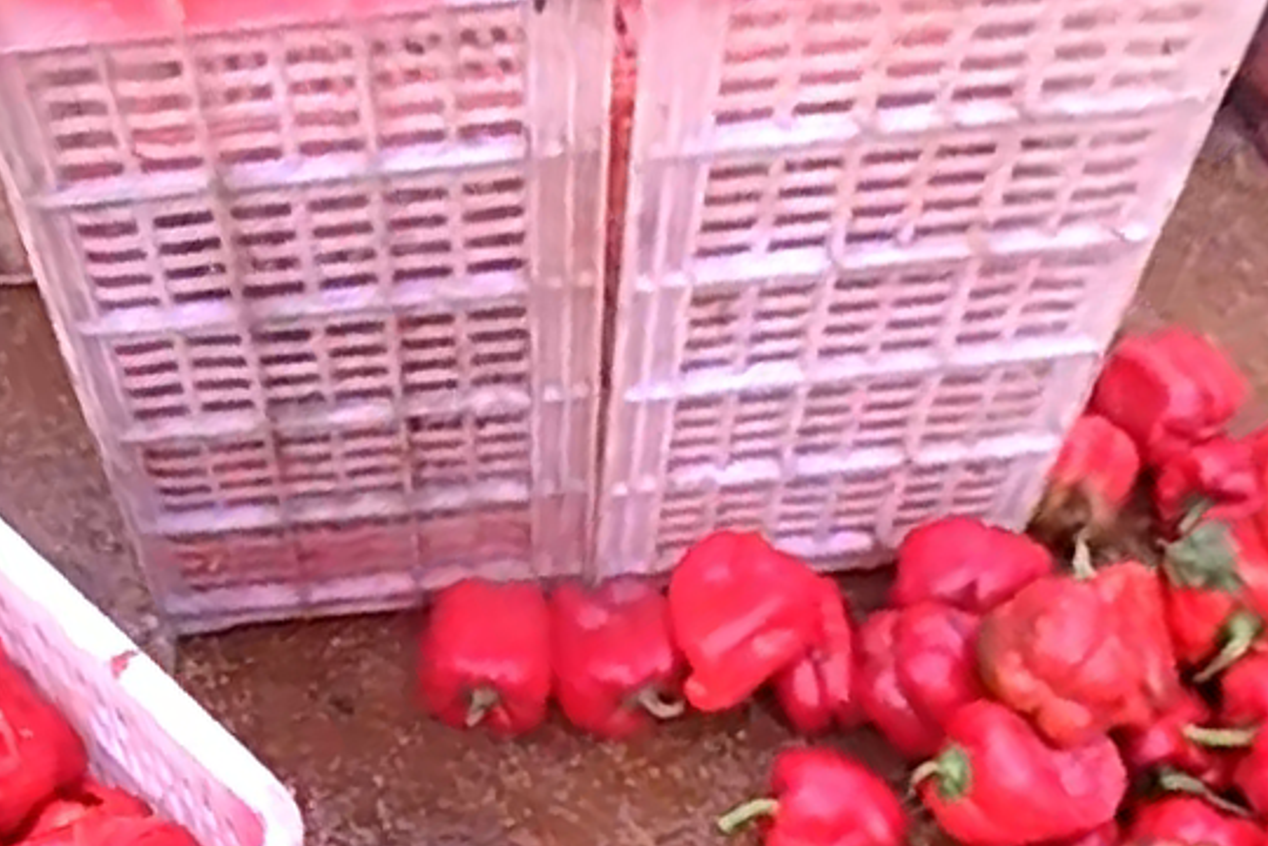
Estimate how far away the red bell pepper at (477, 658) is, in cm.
94.8
